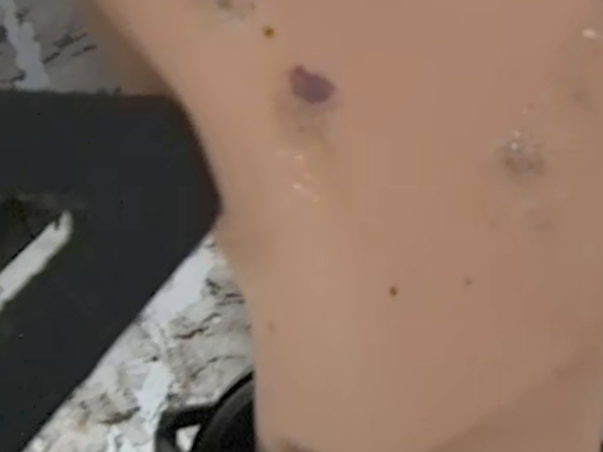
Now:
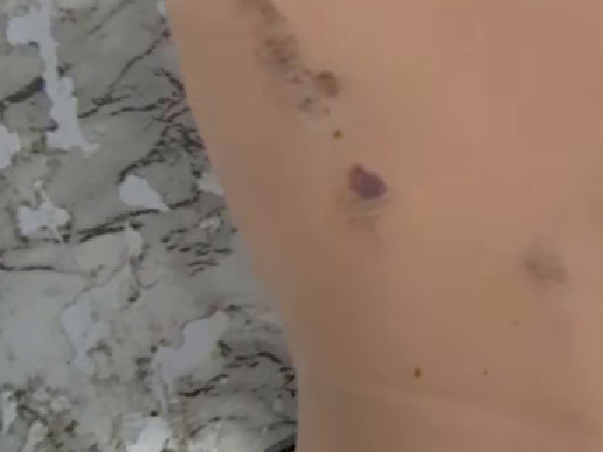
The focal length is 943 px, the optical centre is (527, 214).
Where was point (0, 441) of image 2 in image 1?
hidden
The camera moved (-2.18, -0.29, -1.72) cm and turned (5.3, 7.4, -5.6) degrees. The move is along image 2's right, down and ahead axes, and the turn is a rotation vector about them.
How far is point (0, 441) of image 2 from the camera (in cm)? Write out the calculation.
Same point in image 1: hidden, so can't triangulate
Estimated depth ≈ 17.6 cm
